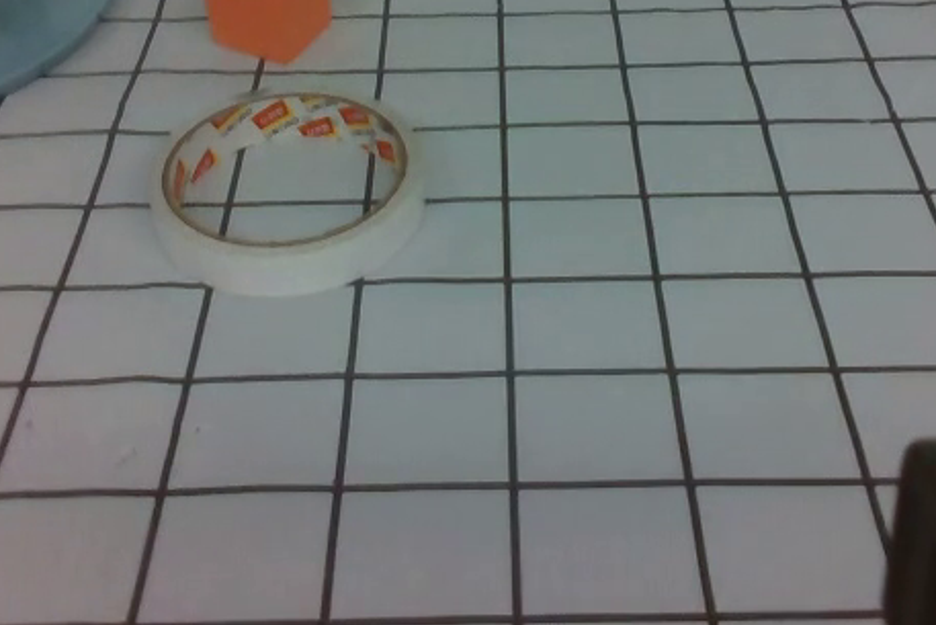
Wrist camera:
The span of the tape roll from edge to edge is 9.1 cm.
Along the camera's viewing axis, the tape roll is 40.3 cm out.
